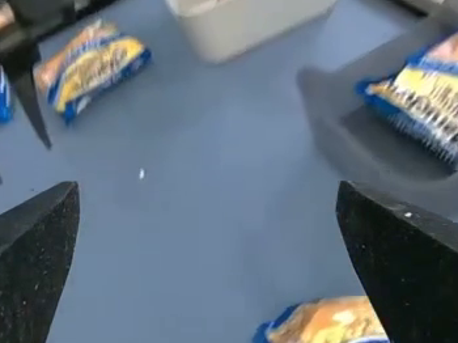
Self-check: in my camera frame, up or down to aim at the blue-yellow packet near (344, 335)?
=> down
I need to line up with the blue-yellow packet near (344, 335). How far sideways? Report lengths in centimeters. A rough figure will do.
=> right by 9 cm
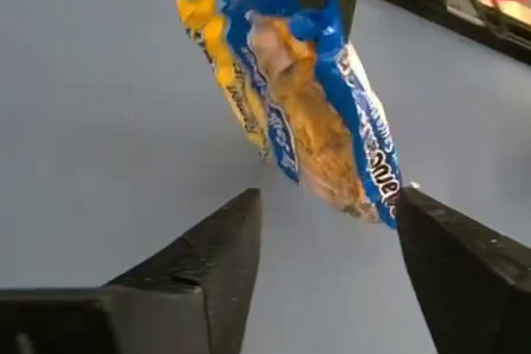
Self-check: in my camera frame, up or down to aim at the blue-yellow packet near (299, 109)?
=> up
